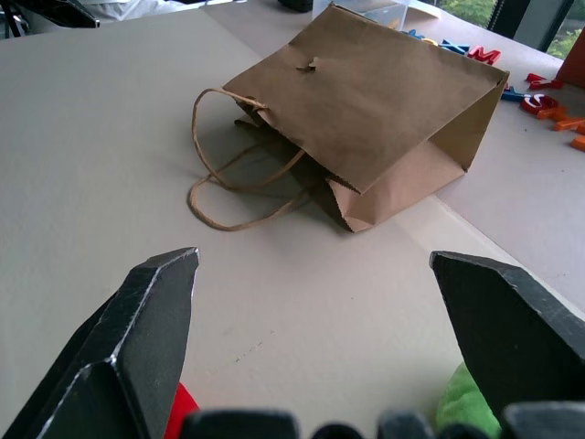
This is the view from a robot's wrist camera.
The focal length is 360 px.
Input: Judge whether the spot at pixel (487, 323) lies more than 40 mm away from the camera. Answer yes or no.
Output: yes
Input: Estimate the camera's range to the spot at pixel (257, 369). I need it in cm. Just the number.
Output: 21.1
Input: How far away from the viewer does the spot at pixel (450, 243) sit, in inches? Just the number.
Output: 10.8
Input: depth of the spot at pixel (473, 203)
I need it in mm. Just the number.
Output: 304
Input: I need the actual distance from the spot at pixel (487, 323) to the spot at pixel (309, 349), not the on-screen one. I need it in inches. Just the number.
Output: 6.2
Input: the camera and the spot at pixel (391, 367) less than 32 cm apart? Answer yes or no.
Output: yes
